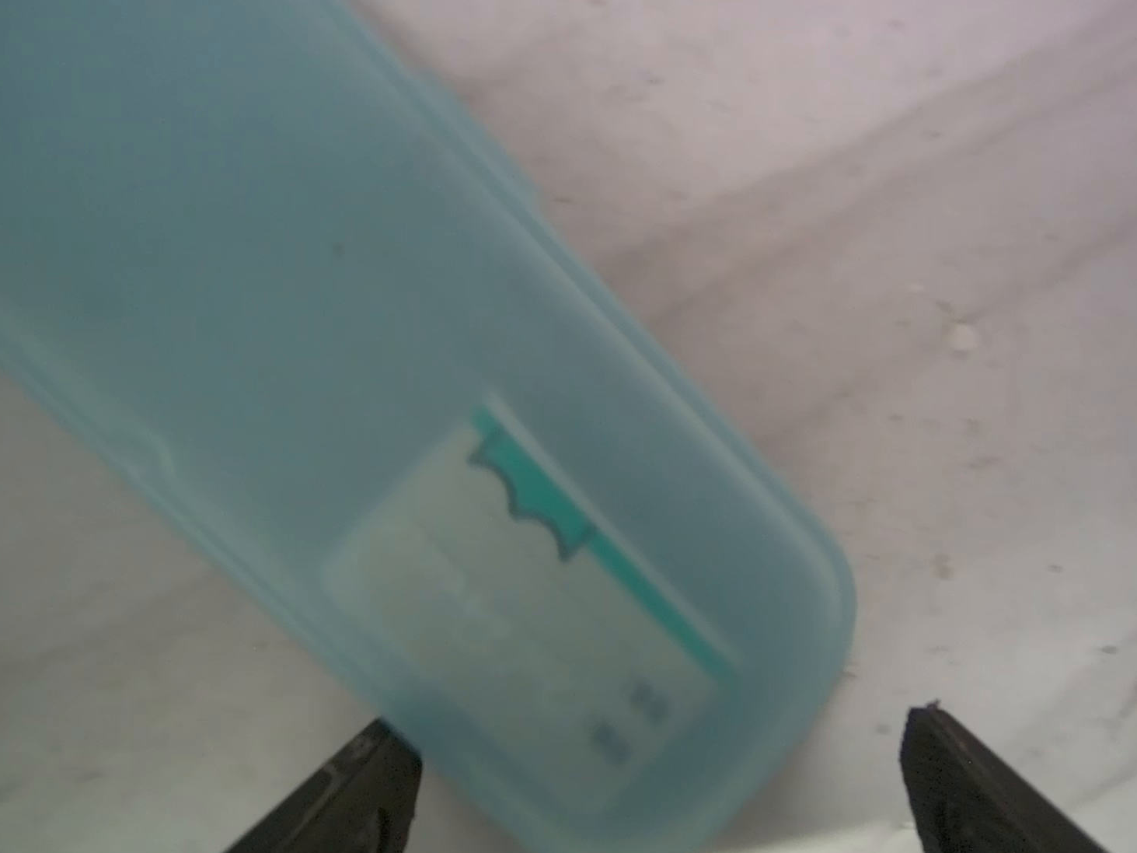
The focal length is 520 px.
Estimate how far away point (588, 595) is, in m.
0.10
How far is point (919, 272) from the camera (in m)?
0.11
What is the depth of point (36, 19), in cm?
8.5
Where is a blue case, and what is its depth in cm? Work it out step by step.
Location: (222, 228)
Opposite edges: (181, 529), (513, 168)
Apparent size = √((513 − 181)² + (529 − 168)²) = 490 px
Real size ≈ 8.4 cm
Distance from the camera = focal length × real size ÷ apparent size = 520 × 8.4 ÷ 490 = 8.9 cm
